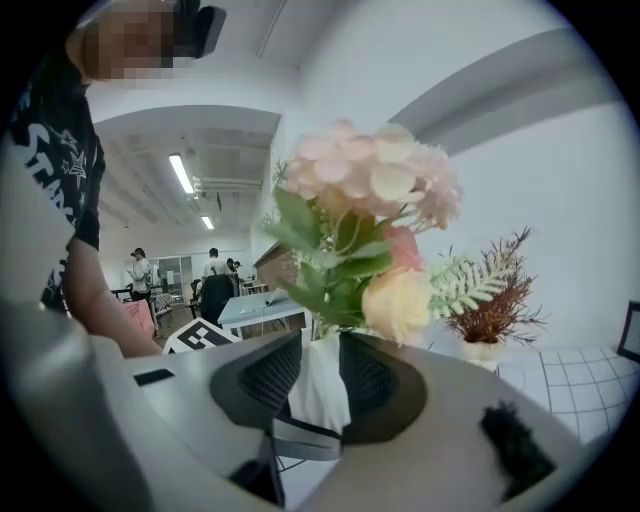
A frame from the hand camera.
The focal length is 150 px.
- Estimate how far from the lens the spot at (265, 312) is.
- Roughly 1.101 m.
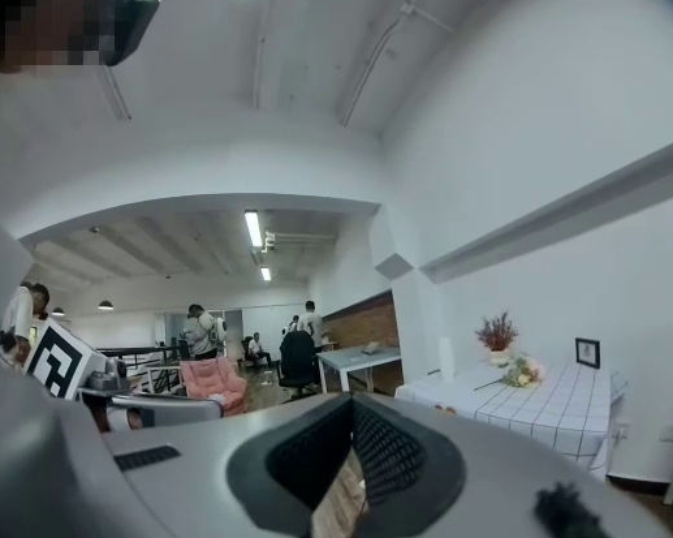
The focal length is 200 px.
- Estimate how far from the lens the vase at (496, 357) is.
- Roughly 0.748 m.
